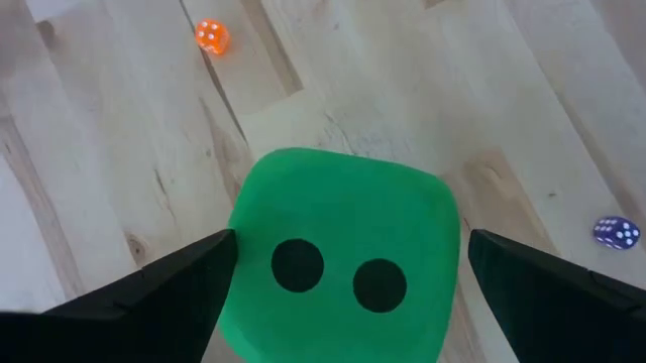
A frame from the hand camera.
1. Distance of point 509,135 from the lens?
Estimated at 18.8 cm.
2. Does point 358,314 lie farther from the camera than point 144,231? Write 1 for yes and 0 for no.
0
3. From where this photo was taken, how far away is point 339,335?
10.3 cm.
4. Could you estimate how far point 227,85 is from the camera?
The camera is 19.4 cm from point 227,85.
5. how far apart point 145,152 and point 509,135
They're about 21.2 cm apart.
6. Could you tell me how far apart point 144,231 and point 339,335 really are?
Approximately 13.8 cm.
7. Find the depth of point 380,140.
I'd say 18.9 cm.
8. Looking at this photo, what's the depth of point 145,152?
The camera is 19.1 cm from point 145,152.
